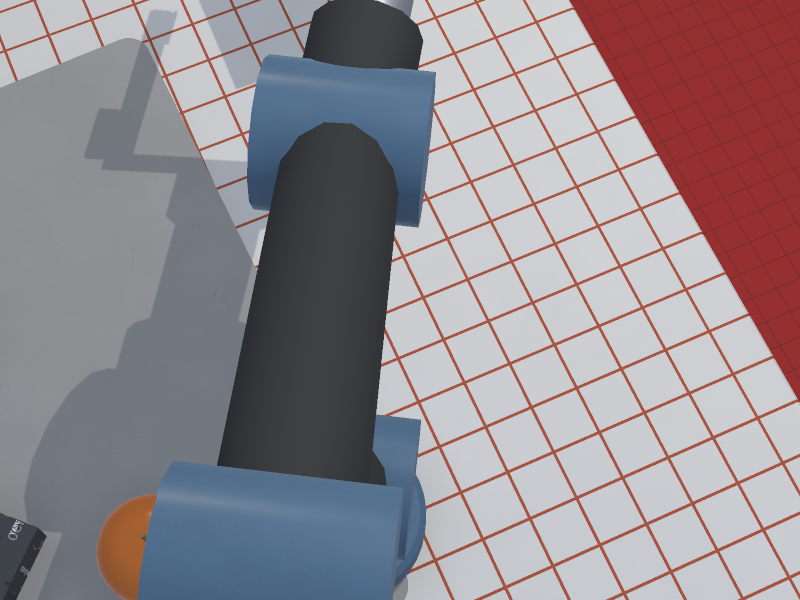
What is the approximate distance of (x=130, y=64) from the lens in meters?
1.05

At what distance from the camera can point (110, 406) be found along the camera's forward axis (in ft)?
3.13

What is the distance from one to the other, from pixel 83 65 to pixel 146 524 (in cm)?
37.7

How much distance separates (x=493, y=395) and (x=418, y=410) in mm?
52

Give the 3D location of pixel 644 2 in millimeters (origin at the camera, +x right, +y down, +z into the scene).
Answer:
(376, -458, 2165)

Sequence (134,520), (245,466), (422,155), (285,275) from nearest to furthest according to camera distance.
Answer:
(245,466)
(285,275)
(422,155)
(134,520)

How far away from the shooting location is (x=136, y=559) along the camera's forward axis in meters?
0.85

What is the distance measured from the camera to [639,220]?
1010 millimetres

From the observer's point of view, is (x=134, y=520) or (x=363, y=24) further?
(x=134, y=520)

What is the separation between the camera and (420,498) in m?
0.90

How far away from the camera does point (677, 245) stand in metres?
1.00

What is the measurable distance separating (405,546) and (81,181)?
15.60 inches

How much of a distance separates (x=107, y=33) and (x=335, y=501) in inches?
25.33

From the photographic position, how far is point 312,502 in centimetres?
51.8

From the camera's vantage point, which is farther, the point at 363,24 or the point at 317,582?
the point at 363,24

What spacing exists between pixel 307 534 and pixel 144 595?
2.43 inches

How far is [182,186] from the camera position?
1016 millimetres

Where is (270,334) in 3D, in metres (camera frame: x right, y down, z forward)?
(-0.055, 0.015, 0.600)

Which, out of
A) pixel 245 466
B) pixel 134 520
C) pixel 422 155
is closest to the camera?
pixel 245 466

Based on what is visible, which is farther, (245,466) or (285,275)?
(285,275)

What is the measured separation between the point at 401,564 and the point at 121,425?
0.22 meters

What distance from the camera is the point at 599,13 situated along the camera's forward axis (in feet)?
7.08

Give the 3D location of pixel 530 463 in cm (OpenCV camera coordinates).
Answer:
(8.7, 11.0, 94.2)
